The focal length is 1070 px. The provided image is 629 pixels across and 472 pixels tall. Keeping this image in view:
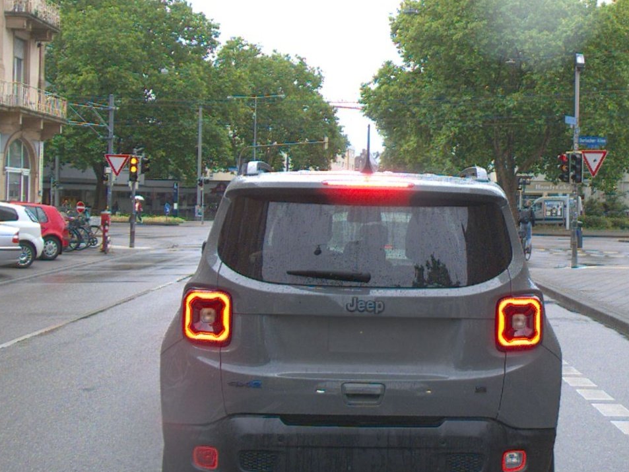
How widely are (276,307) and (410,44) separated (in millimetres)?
69020

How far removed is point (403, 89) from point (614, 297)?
188 feet

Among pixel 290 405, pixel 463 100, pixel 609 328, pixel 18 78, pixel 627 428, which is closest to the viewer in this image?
pixel 290 405

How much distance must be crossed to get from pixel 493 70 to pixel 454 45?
4953mm

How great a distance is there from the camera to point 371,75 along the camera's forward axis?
76.6 meters

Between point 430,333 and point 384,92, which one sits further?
point 384,92

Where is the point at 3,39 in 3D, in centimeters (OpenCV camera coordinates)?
(-1176, -714, 4182)

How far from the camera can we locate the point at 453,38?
69.8m

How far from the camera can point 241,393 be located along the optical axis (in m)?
4.36

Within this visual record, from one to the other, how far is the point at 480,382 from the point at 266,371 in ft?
2.86

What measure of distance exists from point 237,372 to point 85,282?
18730mm

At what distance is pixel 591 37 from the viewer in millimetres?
67805

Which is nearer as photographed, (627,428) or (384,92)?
(627,428)

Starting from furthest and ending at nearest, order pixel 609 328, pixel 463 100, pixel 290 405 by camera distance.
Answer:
pixel 463 100, pixel 609 328, pixel 290 405

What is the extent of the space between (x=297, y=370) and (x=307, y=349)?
209mm

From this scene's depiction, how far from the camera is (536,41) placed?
67.9 m

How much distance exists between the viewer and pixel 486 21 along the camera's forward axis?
71.5 metres

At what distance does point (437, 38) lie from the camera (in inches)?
2807

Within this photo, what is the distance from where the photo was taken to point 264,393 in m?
4.34

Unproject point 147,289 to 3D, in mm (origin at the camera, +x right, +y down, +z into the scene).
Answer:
(-3133, 953, 20681)

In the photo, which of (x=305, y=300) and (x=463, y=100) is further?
(x=463, y=100)

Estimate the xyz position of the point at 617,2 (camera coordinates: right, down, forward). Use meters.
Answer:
(20.60, -15.13, 70.56)

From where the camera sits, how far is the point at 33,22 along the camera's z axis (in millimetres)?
42959
